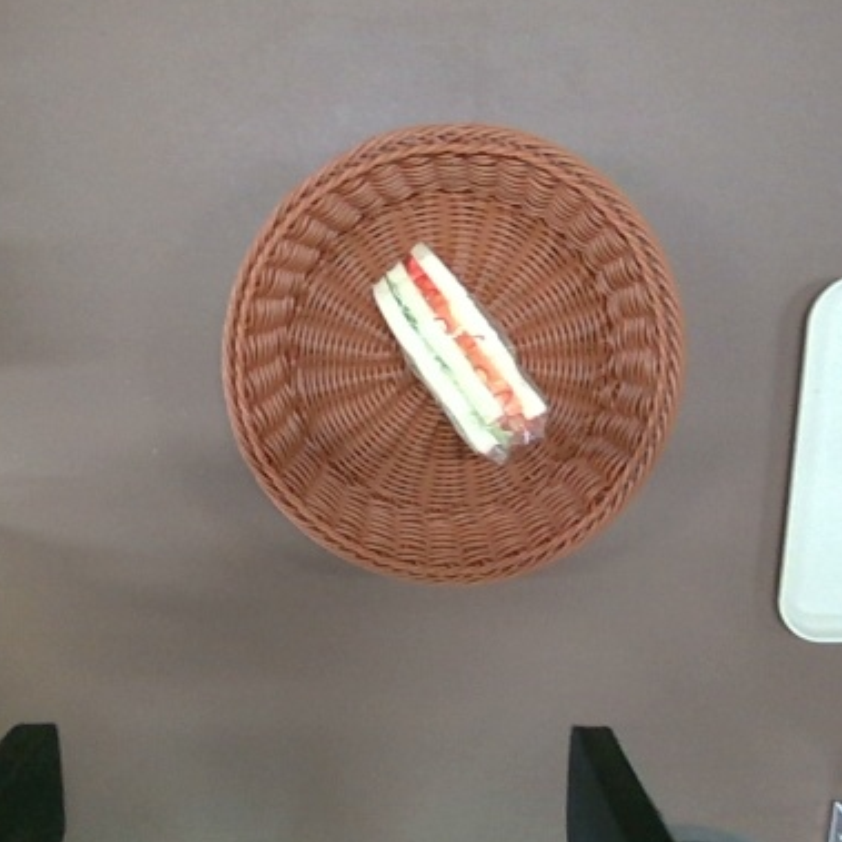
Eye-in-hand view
Operator: Does the sandwich need a smaller clear spot on the shelf than the round reddish-brown wicker basket near 316,429 before the robot sets it down?
Robot: yes
Operator: If both were equally far from the lens, would the sandwich block less of the view behind it than the round reddish-brown wicker basket near 316,429?
Robot: yes
